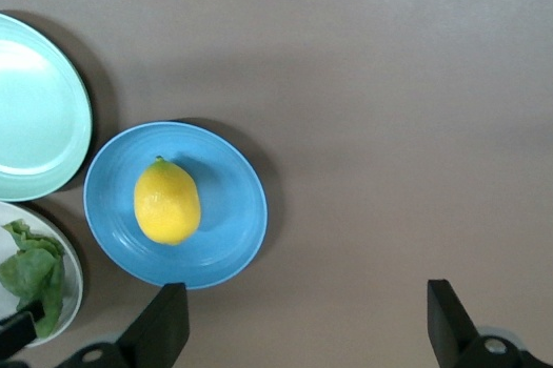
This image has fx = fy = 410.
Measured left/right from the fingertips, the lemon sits 150 mm left.
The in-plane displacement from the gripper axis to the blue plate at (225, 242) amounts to 111 mm left and 93 mm down.
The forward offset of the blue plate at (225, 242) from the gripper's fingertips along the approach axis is 291 mm.
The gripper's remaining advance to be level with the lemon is 230 mm.
